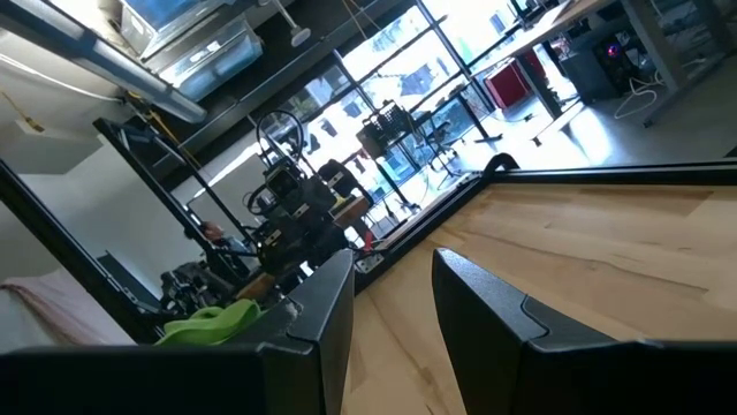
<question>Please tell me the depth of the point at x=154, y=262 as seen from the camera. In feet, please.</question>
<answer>about 12.6 feet</answer>
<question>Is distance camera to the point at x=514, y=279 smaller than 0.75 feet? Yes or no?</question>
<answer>no</answer>
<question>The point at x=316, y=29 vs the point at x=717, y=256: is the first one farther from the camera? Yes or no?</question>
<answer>yes</answer>
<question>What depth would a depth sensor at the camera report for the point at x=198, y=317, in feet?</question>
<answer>about 2.0 feet</answer>
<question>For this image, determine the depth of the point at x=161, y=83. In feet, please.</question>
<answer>about 11.3 feet</answer>
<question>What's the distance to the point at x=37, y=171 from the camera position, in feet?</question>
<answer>about 11.6 feet</answer>
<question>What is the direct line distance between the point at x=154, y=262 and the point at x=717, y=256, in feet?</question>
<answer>about 14.2 feet</answer>
